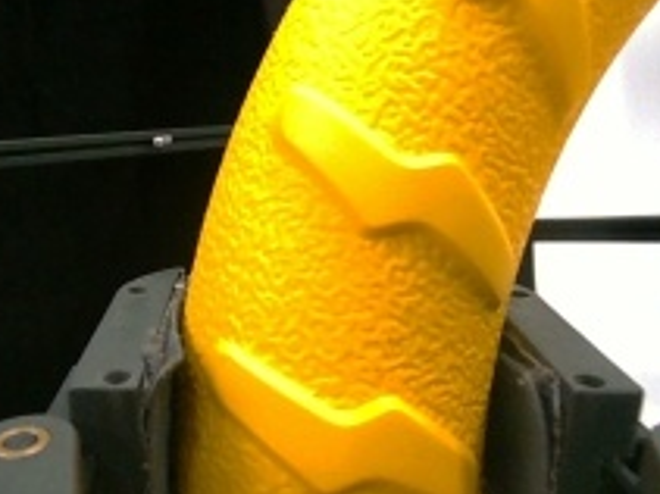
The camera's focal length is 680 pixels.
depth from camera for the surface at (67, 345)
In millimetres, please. 1093
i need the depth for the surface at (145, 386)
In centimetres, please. 7.2
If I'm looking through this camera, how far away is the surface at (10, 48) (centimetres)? 99.6
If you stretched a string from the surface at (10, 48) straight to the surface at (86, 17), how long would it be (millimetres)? 142
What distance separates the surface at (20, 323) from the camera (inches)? 40.9
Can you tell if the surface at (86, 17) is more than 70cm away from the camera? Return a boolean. true
